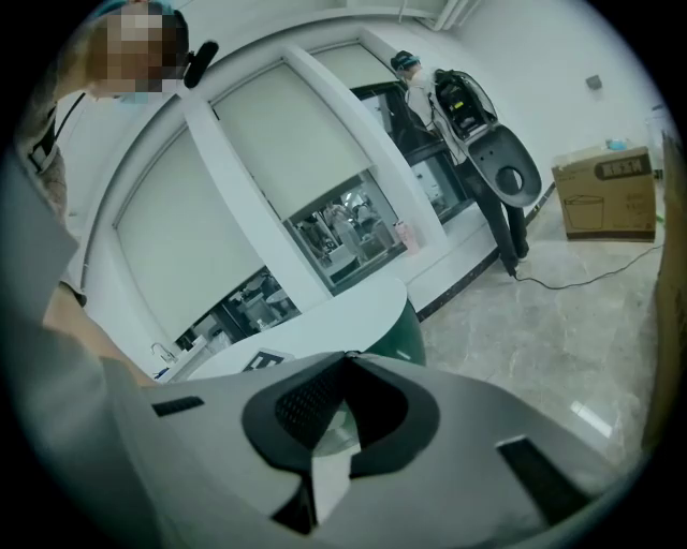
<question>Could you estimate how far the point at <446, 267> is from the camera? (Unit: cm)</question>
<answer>102.8 centimetres</answer>
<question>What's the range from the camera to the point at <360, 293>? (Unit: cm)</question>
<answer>89.1 centimetres</answer>
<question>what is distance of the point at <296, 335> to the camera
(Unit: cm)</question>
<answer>89.1 centimetres</answer>
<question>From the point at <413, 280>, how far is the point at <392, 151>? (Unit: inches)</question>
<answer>33.2 inches</answer>
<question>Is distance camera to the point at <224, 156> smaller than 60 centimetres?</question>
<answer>nope</answer>
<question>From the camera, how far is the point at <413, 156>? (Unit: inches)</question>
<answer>45.0 inches</answer>
